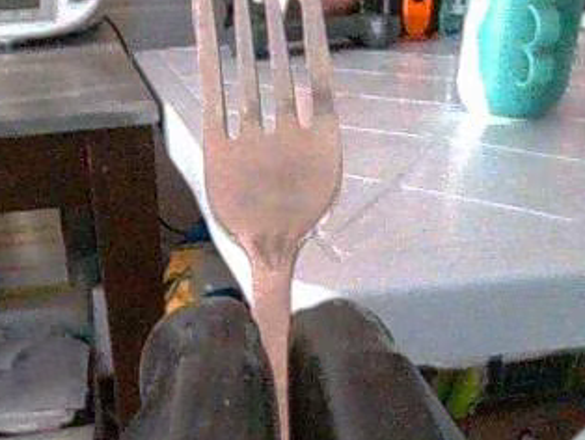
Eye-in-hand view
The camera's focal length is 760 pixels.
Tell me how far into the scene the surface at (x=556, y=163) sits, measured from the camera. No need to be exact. The depth is 496 mm.
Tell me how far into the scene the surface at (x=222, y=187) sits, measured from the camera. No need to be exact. The depth is 123 mm.
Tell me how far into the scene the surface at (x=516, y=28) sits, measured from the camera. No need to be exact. The depth is 552 mm.
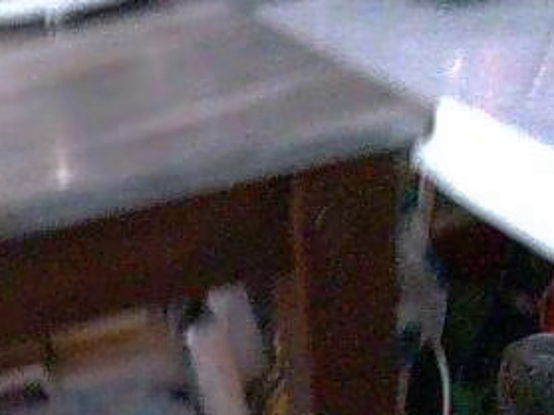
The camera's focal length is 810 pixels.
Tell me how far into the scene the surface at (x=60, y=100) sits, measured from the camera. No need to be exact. The depth is 524 mm.
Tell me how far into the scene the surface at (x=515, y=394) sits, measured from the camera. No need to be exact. The depth is 101 mm.
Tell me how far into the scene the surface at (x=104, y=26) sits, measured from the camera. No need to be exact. The depth is 704 mm.
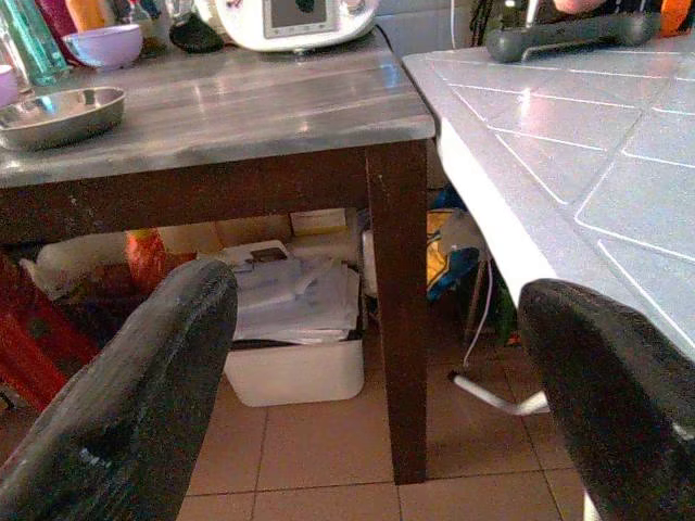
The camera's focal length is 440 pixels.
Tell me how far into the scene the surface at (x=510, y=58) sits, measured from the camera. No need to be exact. The depth is 556 mm.
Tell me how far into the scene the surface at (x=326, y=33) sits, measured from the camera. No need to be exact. The depth is 703 mm.
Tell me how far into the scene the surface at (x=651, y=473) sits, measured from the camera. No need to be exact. The depth is 63 mm.
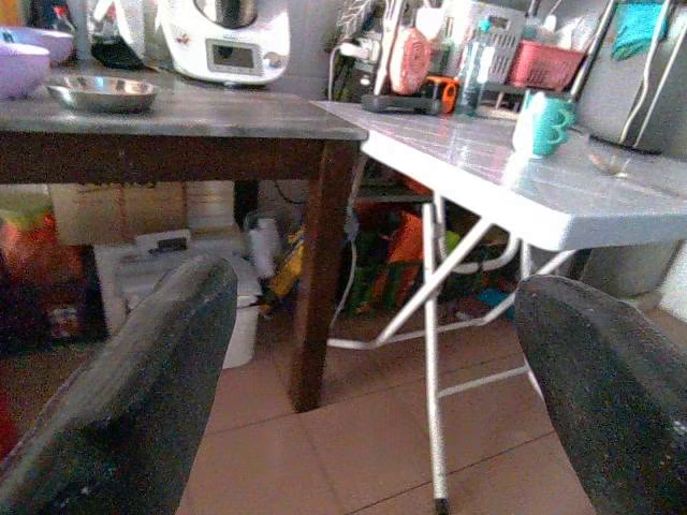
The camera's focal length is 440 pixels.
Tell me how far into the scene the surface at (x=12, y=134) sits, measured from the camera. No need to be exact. The depth is 553 mm.
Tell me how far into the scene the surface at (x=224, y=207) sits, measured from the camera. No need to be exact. The depth is 1250 mm.
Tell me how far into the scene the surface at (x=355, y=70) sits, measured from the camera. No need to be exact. The depth is 1189 mm.
